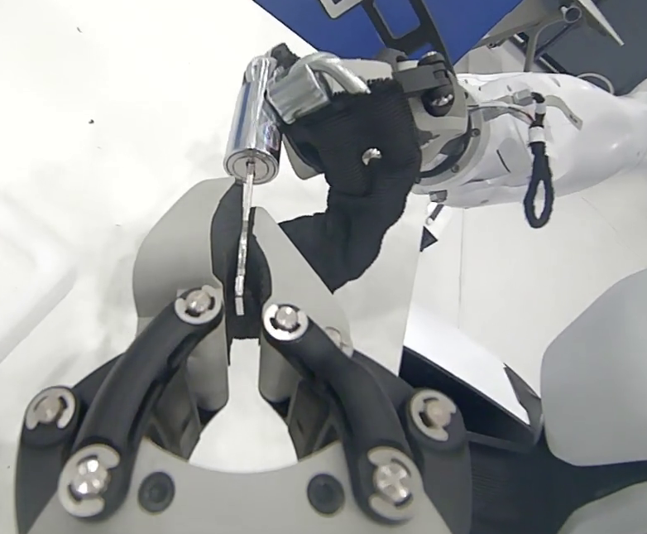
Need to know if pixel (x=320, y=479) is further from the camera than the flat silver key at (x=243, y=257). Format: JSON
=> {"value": false}
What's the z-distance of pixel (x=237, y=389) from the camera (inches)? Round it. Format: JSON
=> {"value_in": 12}
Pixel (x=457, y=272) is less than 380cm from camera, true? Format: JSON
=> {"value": true}
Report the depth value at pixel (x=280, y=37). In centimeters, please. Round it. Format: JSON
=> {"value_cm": 54}
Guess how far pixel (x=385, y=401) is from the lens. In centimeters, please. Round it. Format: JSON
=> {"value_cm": 8}
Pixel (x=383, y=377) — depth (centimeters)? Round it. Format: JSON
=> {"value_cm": 9}
